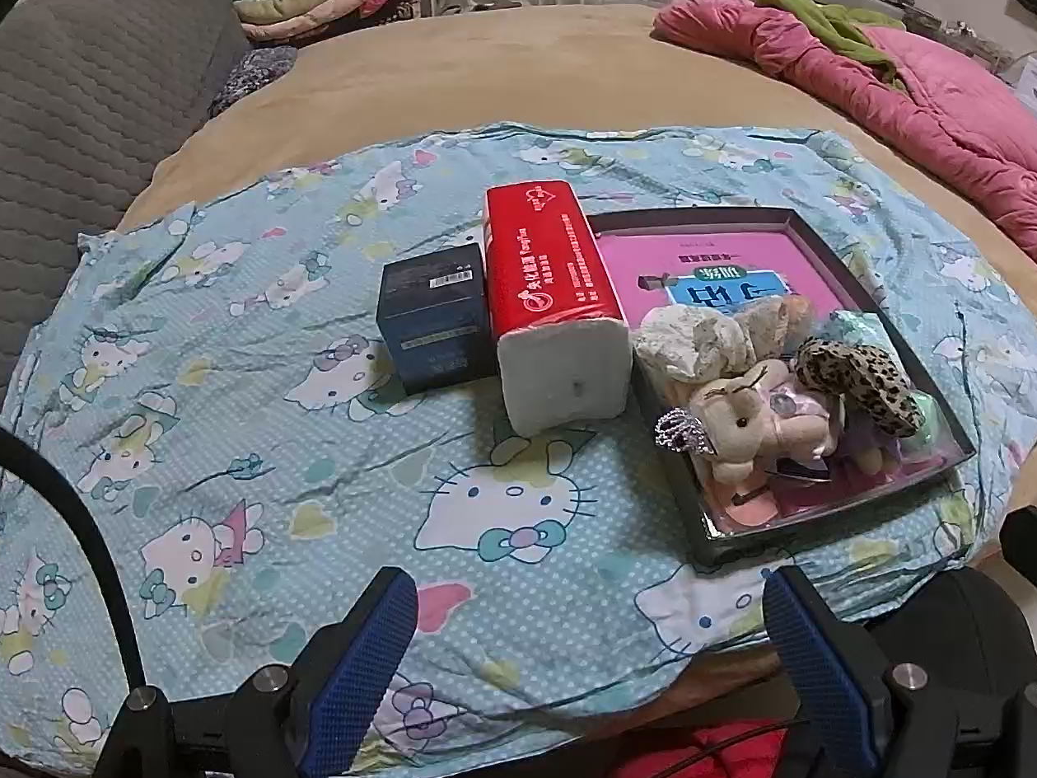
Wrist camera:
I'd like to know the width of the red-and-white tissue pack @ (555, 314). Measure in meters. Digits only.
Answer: 0.071
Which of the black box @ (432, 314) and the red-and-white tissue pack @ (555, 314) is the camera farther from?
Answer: black box
